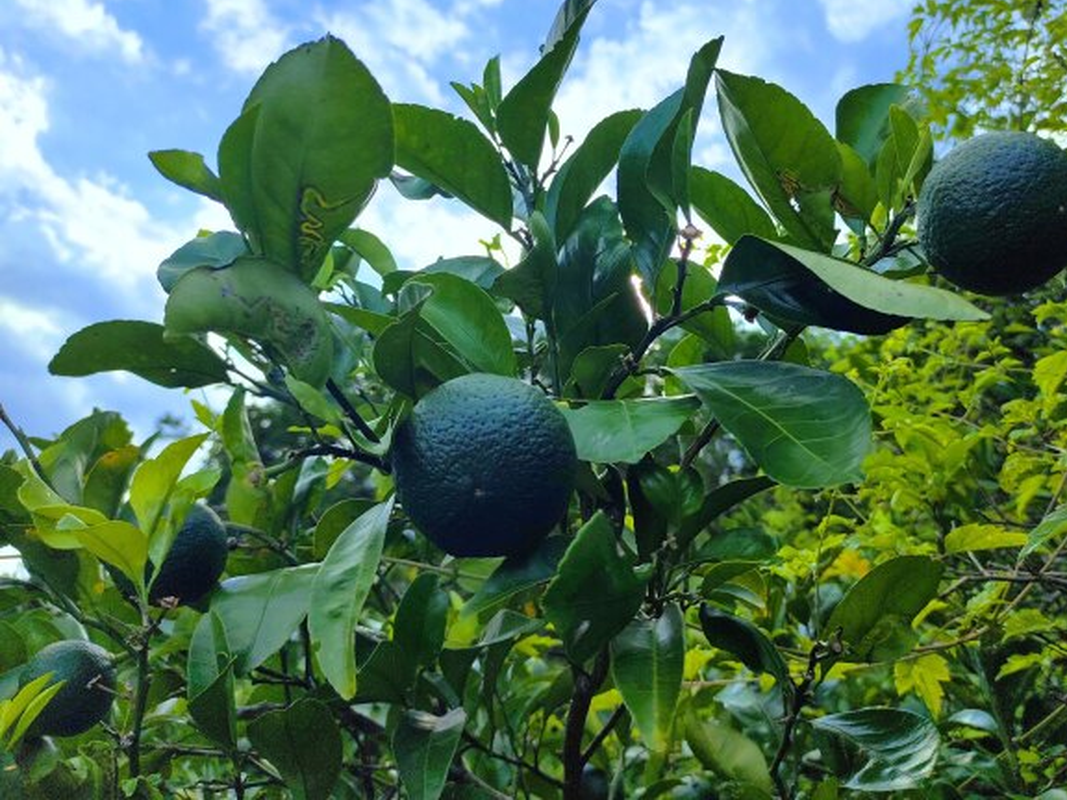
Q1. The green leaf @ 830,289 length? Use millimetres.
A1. 94 mm.

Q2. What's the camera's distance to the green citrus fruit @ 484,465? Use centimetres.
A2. That's 56.7 cm.

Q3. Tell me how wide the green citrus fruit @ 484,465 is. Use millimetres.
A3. Somewhere near 63 mm.

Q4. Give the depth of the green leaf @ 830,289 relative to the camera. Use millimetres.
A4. 588 mm.

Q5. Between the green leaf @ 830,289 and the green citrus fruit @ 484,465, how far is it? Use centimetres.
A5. approx 13.6 cm

